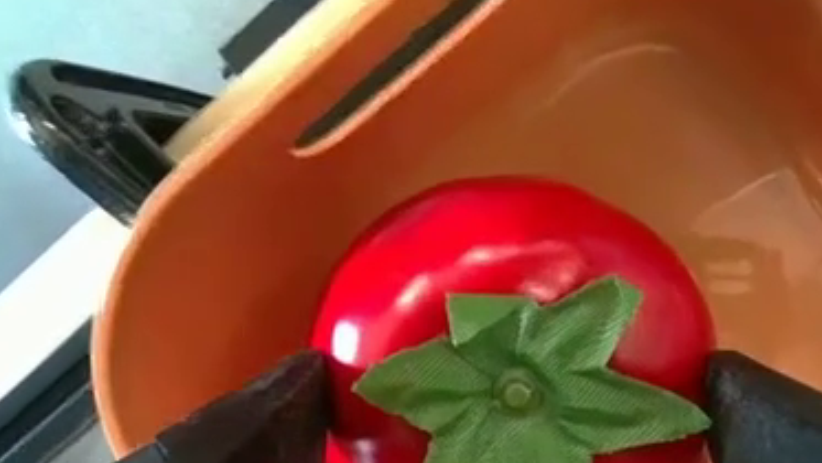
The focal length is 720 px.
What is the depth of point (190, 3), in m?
0.182
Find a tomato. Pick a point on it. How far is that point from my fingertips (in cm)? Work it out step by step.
Where the fingertips would meet: pixel (524, 388), depth: about 11.0 cm
Tomato: pixel (514, 331), depth: about 9.0 cm
Ahead = object depth - fingertip depth = 9.0 - 11.0 = -2.0 cm
Right of the fingertips: about -0.3 cm
Down from the fingertips: about -1.1 cm
Straight-line distance = sqrt(ahead^2 + right^2 + down^2) = sqrt((-2.0)^2 + (-0.3)^2 + (-1.1)^2) = 2.3 cm
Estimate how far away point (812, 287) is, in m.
0.161
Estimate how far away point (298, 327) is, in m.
0.147
